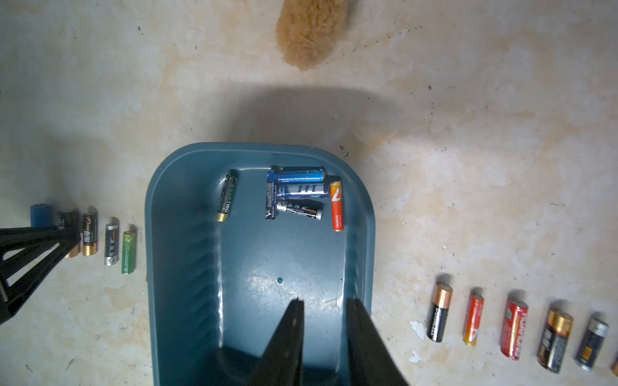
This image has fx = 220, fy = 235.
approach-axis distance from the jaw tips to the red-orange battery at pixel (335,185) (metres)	0.112
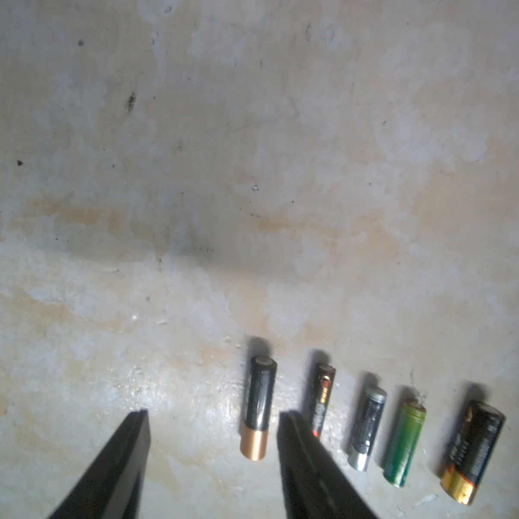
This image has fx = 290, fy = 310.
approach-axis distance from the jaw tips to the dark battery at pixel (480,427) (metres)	0.033
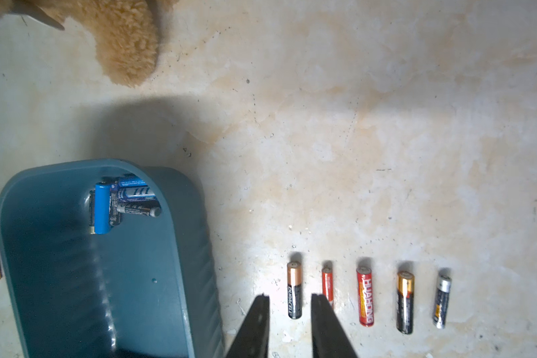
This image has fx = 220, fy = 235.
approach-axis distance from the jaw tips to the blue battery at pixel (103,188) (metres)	0.134
